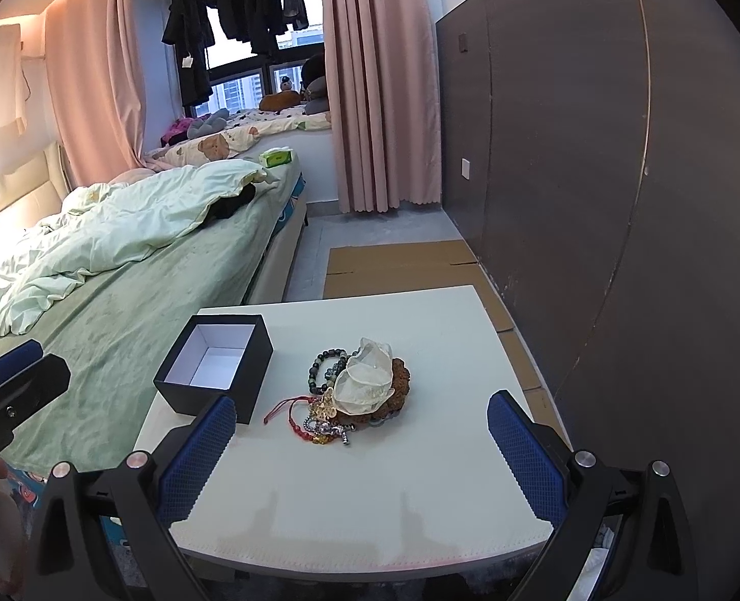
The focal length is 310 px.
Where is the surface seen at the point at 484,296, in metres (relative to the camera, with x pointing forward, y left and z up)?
(1.156, -0.443, 0.017)

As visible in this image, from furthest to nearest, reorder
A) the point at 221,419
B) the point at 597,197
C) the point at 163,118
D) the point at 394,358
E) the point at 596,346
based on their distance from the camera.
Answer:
1. the point at 163,118
2. the point at 596,346
3. the point at 597,197
4. the point at 394,358
5. the point at 221,419

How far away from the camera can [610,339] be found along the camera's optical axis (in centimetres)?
52.5

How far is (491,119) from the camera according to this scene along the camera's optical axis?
0.964m

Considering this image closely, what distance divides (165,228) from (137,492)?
867 millimetres

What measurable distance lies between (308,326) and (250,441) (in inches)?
7.17

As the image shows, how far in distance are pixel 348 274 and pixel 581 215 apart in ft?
3.169

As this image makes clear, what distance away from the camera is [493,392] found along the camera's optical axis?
1.009ft

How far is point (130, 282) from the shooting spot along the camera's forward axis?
579 millimetres

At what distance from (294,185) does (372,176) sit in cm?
47.7

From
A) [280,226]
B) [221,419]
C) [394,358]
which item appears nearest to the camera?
[221,419]

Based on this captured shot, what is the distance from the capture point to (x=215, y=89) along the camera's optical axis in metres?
2.047

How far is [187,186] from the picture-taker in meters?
0.868

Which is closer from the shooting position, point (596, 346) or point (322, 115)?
point (596, 346)

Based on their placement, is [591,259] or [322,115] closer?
[591,259]

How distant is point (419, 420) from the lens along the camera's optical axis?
29.3 centimetres

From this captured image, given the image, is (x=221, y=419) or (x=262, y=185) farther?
(x=262, y=185)

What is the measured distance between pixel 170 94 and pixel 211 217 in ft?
7.354

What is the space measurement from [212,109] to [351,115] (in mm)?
1647

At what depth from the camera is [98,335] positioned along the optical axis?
0.426 metres

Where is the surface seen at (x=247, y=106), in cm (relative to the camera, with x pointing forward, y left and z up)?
(218.6, 104.3, 169.3)

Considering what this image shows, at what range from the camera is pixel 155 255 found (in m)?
0.658

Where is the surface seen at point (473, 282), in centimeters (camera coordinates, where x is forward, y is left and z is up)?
(123.5, -42.3, 7.4)
